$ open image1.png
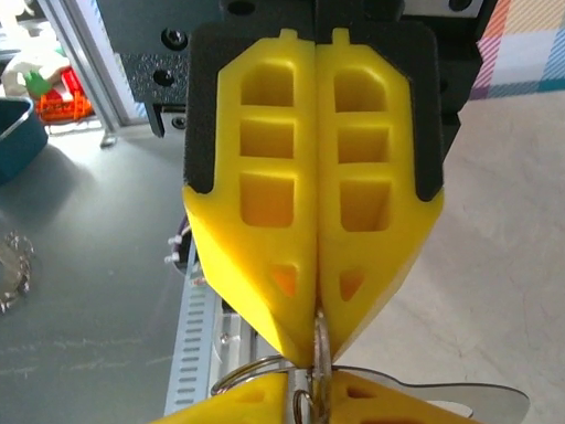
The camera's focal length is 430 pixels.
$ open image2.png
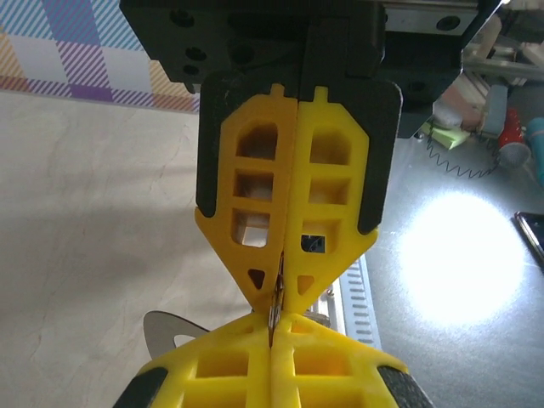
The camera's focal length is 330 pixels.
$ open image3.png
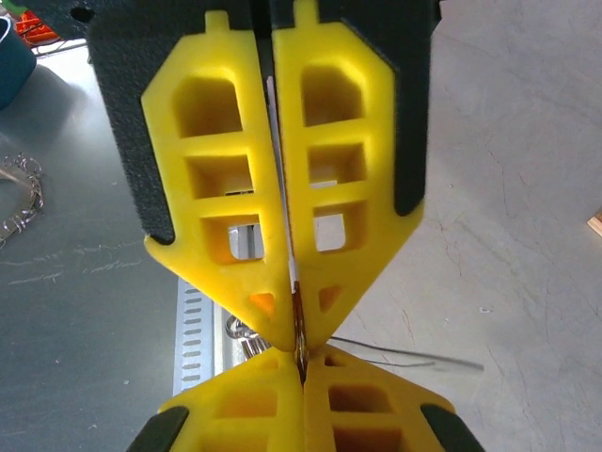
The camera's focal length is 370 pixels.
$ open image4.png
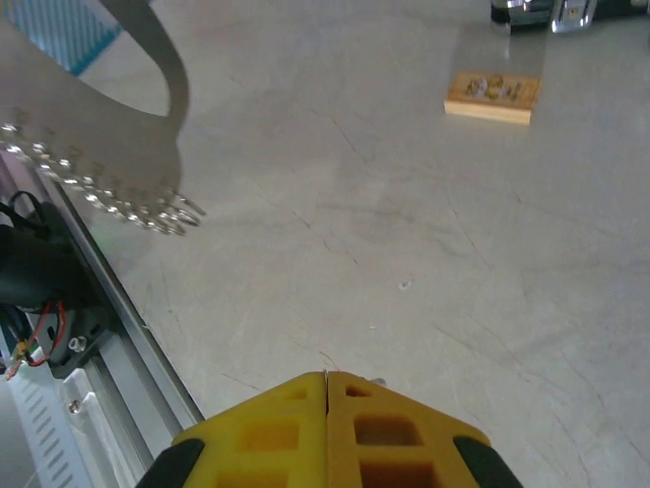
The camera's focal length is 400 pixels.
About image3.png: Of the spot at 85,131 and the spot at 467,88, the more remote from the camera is the spot at 85,131.
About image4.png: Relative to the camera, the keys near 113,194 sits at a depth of 15.7 cm.
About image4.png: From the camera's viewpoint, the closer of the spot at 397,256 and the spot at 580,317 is the spot at 580,317.
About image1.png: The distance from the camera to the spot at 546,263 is 46.4 cm.
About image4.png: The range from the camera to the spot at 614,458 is 19.6 cm.
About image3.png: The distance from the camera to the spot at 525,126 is 42.1 cm.
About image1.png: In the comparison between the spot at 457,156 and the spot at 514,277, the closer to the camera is the spot at 514,277.
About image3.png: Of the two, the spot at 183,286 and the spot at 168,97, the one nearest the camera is the spot at 168,97.
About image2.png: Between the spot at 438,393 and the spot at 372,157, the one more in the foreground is the spot at 372,157.
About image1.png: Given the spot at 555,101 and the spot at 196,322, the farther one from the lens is the spot at 555,101.
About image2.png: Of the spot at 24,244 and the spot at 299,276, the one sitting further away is the spot at 24,244.
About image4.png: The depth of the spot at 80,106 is 14.6 cm.
